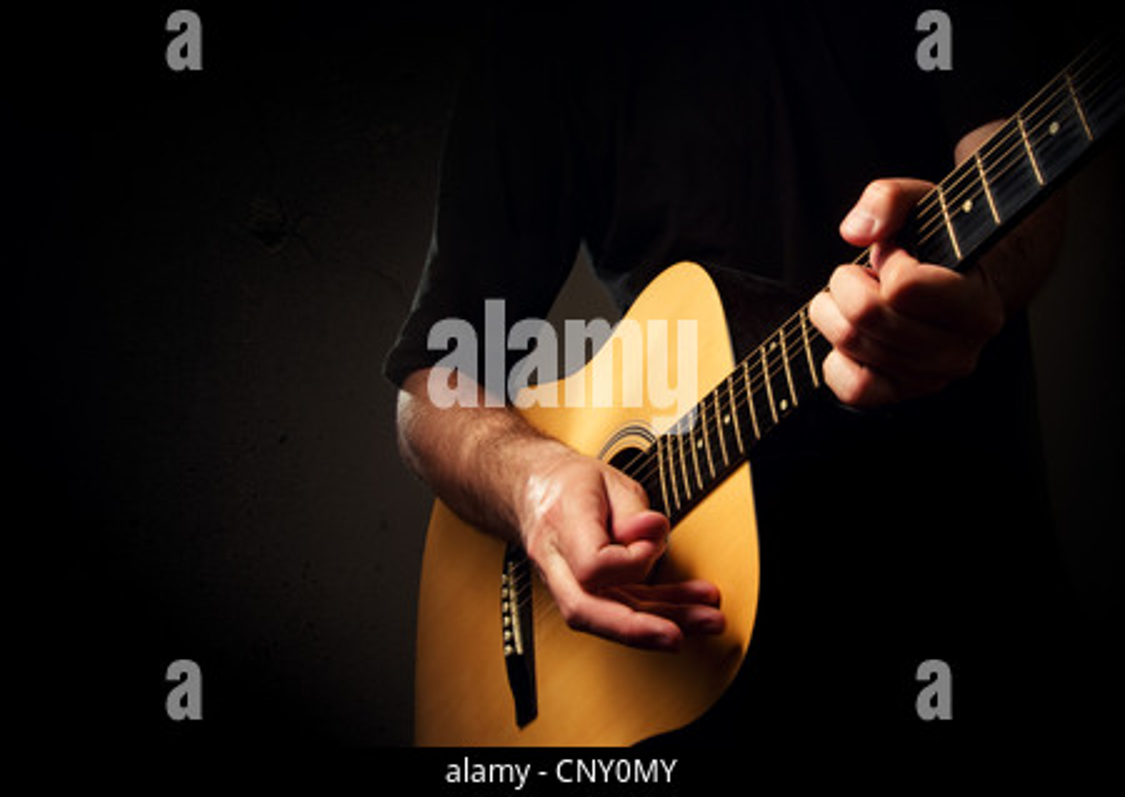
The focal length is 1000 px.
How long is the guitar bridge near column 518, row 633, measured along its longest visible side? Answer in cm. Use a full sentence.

The span of the guitar bridge near column 518, row 633 along its longest direction is 15.1 cm.

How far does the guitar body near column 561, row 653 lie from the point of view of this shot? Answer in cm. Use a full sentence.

The guitar body near column 561, row 653 sits 78.7 cm from the camera.

